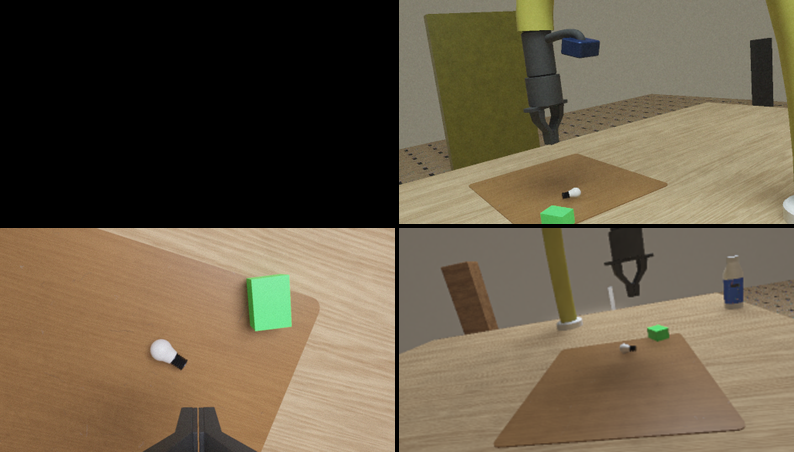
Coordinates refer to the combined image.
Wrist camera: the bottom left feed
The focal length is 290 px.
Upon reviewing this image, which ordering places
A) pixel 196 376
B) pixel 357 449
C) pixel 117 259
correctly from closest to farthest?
pixel 117 259 < pixel 196 376 < pixel 357 449

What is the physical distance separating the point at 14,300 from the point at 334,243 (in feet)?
0.916

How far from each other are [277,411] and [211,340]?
0.096 meters

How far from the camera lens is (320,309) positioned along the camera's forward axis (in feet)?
0.837

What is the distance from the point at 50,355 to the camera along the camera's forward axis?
10.34 inches

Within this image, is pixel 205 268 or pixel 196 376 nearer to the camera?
pixel 205 268

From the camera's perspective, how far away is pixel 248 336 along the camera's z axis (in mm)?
259

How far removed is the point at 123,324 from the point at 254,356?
123 millimetres

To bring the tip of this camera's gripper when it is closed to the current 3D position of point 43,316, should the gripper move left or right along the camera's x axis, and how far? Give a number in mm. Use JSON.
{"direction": "left", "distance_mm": 137}

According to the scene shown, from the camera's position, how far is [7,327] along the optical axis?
25.6cm

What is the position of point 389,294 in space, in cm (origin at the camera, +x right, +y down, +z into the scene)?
(16.9, -4.0, 25.2)

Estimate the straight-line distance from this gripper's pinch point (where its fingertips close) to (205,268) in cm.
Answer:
13.6

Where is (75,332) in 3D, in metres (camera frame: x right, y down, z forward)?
(-0.109, -0.007, 0.257)

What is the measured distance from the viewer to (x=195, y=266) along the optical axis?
0.244m

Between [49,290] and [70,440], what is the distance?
0.482 ft

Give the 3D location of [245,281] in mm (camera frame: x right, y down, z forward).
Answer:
(41, -50, 247)

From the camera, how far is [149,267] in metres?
0.243

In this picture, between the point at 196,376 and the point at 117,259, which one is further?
the point at 196,376

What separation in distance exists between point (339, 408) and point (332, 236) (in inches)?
6.32

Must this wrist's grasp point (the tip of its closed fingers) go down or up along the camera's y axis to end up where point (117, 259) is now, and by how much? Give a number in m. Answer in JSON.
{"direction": "up", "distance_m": 0.113}

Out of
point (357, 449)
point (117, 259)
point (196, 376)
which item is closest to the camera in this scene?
point (117, 259)

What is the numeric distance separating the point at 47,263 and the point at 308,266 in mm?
222

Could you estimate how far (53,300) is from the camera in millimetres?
250

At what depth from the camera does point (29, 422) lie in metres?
0.280

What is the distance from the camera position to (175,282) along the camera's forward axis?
24.7cm

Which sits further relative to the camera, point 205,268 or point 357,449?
point 357,449

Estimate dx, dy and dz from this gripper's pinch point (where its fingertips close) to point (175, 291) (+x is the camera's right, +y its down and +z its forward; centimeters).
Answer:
(-2.0, -8.7, 9.1)
